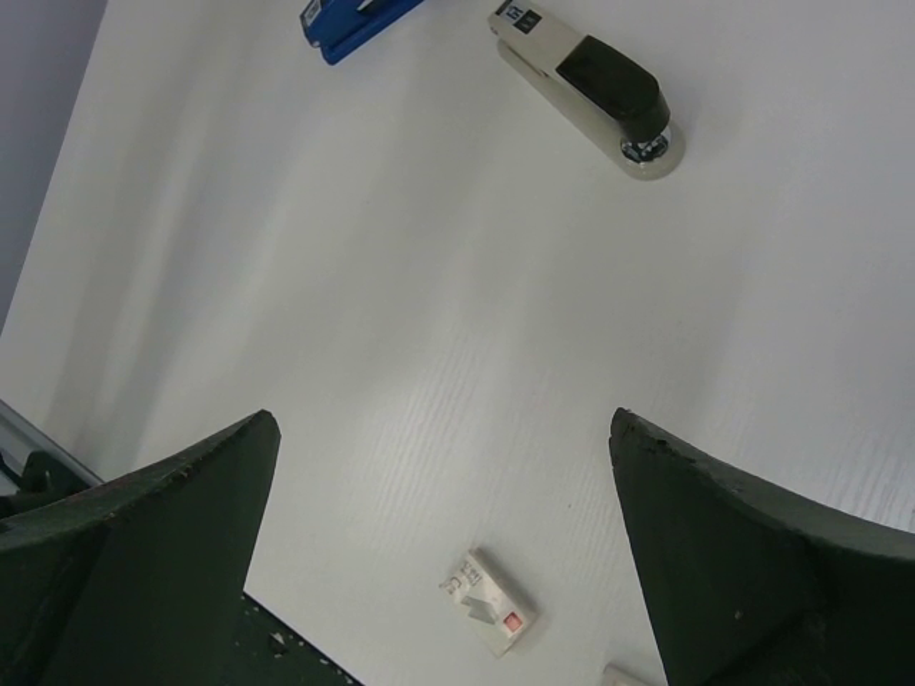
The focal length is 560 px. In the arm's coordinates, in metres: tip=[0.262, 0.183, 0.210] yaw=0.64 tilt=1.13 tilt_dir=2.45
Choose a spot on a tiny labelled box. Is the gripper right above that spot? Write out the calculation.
Tiny labelled box: pixel (501, 618)
Where the gripper would land: (601, 443)
Gap right in the image ≈ -0.058 m
Gap up in the image ≈ -0.099 m
Image right, in the arm's axes = (cos(yaw), sin(yaw)) = (cos(0.64), sin(0.64)) = (0.802, 0.597)
Image up, in the arm's axes = (-sin(yaw), cos(yaw)) = (-0.597, 0.802)
Move = gap right * image right + gap up * image up = -0.058 * (0.802, 0.597) + (-0.099) * (-0.597, 0.802) = (0.013, -0.114) m
Target = tip + move = (0.262, 0.183) + (0.013, -0.114) = (0.275, 0.069) m
Length of the move = sqrt(0.013^2 + (-0.114)^2) = 0.115 m
Lined up (within 0.02 m)? 0.115 >= 0.02, so no
